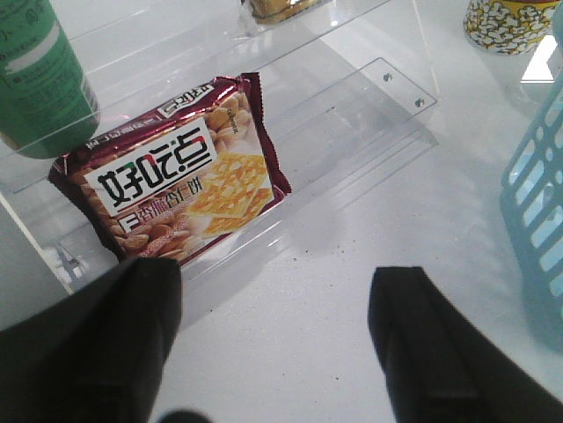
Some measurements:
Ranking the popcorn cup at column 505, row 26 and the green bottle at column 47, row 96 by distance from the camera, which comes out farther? popcorn cup
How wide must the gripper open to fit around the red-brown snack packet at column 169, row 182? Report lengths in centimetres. 13.6
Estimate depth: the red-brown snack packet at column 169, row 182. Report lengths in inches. 11.2
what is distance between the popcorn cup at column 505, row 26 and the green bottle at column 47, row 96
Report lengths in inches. 17.6
